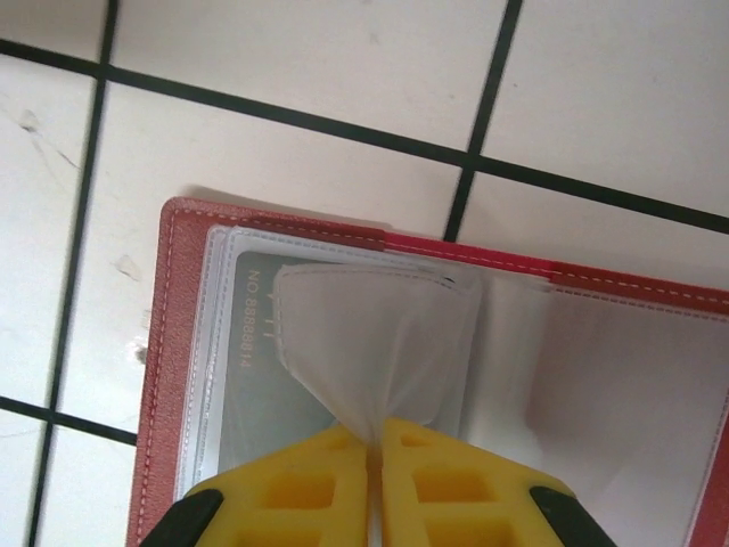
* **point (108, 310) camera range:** 12.7 centimeters
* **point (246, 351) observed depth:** 11.6 centimeters
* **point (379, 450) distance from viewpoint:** 8.1 centimeters
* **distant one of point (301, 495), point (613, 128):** Point (613, 128)
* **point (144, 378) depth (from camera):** 12.9 centimeters
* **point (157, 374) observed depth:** 12.3 centimeters
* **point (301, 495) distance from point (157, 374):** 7.0 centimeters
